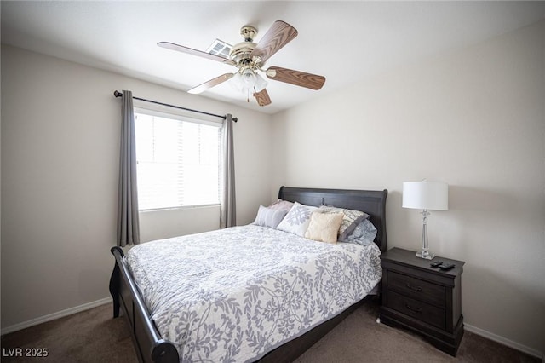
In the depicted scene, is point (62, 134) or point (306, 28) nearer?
point (306, 28)

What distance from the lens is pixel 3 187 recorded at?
208 cm

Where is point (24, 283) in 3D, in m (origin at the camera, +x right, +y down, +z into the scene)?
(-2.45, 1.00, 2.17)

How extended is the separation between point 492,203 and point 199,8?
2954 millimetres

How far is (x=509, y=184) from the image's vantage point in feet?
6.26

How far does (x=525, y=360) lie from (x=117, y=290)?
3613 mm

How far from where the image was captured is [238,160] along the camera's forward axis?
379 cm

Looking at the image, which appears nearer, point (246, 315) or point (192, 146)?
point (246, 315)

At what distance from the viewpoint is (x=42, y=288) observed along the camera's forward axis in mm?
2254

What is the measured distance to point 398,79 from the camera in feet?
8.44

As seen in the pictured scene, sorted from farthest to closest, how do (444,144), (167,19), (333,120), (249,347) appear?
(333,120) → (444,144) → (167,19) → (249,347)

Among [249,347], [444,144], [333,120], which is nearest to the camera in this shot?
[249,347]

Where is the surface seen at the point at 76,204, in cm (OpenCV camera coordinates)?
(-216, 25, 243)

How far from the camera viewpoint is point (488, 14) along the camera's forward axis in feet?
5.67

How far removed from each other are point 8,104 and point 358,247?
3.69m

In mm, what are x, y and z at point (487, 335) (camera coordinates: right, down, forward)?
(1942, 1388, 1991)

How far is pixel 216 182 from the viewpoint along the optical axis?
3.59 meters

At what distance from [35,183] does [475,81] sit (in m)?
4.41

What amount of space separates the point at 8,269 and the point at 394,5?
406 cm

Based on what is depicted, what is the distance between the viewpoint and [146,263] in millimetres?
1826

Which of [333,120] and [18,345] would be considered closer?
[18,345]

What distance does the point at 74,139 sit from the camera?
95.1 inches

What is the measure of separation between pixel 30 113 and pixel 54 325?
2117 millimetres
